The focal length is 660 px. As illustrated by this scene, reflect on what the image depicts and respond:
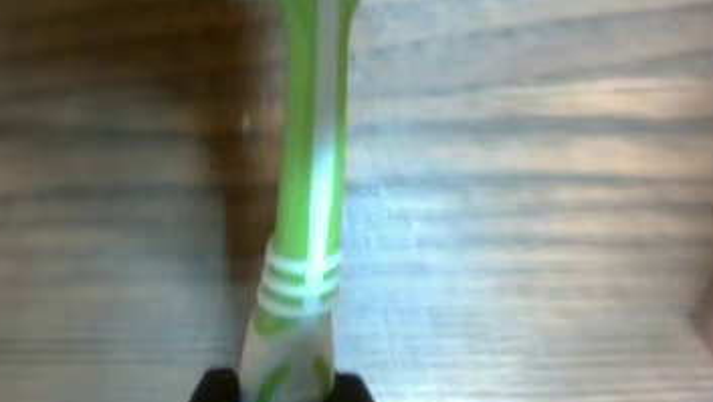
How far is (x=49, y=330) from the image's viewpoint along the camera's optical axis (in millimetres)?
109

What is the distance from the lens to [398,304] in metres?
0.116

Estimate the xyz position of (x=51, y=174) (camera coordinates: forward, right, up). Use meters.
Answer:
(0.093, -0.045, 0.004)

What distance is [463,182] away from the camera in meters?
0.103

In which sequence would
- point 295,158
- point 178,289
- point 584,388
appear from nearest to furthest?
point 295,158 < point 178,289 < point 584,388

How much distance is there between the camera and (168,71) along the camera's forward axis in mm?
87

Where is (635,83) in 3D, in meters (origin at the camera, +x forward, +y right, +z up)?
(0.097, 0.040, 0.017)

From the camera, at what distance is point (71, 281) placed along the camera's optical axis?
104mm

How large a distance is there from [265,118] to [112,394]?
0.064m

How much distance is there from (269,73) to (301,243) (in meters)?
0.024

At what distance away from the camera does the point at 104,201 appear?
97 mm

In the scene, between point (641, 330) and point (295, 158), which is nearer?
point (295, 158)

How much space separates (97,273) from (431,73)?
0.202 feet

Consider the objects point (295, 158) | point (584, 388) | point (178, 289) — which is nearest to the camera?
point (295, 158)

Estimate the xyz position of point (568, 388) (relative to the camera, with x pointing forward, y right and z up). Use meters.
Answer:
(0.133, 0.041, -0.036)

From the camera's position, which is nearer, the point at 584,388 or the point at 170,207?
the point at 170,207

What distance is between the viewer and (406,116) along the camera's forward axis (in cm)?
9.5

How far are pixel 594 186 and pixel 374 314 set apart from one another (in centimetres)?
4.2

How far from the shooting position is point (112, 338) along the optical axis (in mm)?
112

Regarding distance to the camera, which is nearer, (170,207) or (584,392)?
(170,207)

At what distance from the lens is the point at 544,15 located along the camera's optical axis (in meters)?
0.090

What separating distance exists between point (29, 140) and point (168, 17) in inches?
1.10

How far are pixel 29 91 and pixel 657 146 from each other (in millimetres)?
93
